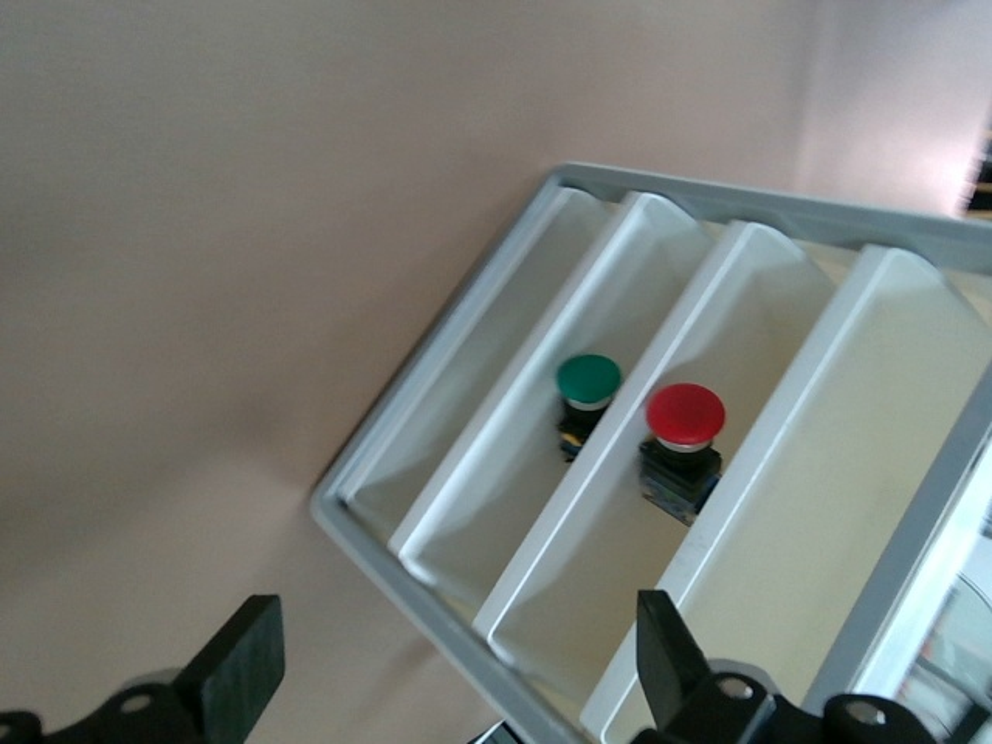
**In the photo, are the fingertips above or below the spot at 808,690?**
Above.

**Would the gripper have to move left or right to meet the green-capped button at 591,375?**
Right.

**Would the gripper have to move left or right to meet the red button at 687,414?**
Right.

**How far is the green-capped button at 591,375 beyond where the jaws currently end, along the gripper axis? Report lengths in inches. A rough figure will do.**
8 in.

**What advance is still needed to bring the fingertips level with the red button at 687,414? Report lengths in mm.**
137 mm.

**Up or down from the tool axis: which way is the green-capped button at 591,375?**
Up.

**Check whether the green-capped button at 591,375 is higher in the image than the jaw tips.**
Yes.

